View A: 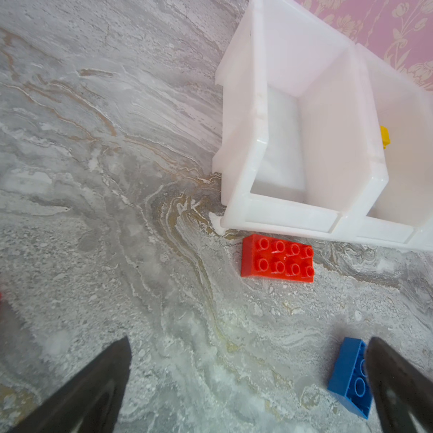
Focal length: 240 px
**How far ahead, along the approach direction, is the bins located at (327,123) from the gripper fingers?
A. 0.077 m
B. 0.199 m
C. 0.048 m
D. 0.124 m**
B

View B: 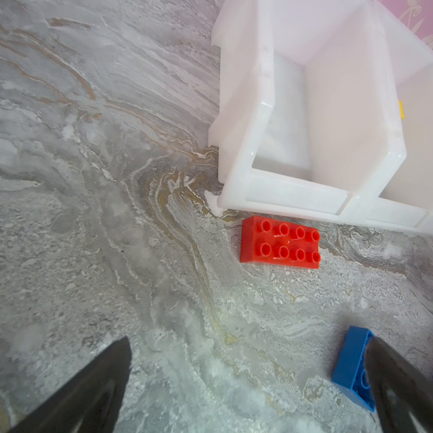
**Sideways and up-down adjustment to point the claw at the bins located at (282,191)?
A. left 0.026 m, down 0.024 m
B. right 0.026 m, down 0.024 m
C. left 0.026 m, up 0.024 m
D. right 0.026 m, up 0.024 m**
D

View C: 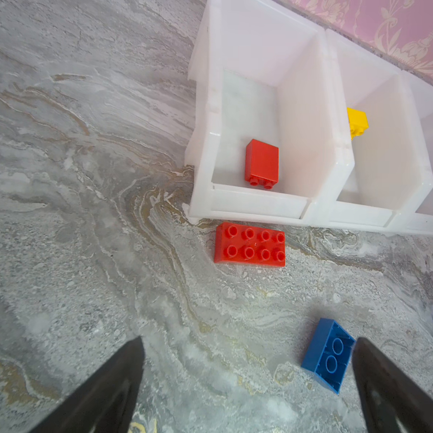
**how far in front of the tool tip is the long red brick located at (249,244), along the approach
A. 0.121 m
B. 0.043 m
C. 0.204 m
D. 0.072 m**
A

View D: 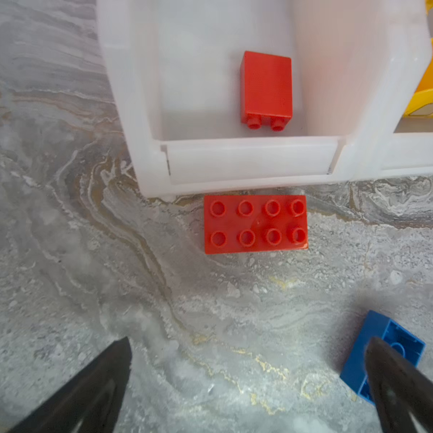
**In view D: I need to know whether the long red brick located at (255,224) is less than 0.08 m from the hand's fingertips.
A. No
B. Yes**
B

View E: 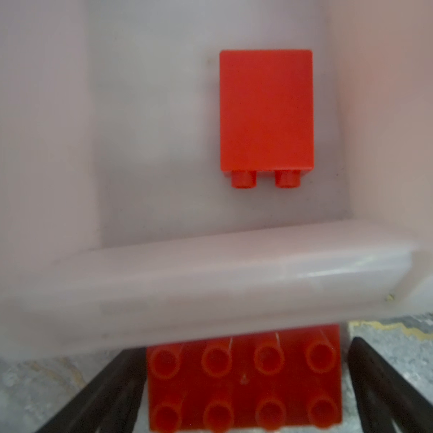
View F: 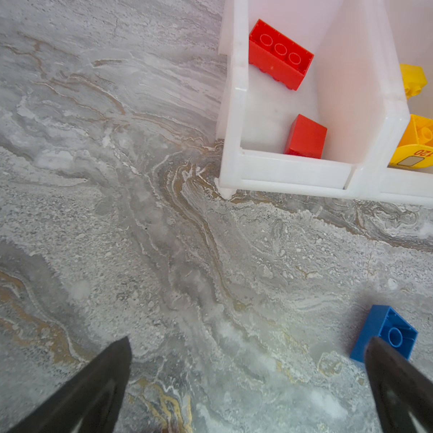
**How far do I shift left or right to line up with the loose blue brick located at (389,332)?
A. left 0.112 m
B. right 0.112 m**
B

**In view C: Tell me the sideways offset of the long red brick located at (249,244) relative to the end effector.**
Right 0.003 m.

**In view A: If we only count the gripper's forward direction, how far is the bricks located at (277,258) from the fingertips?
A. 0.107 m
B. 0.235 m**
A

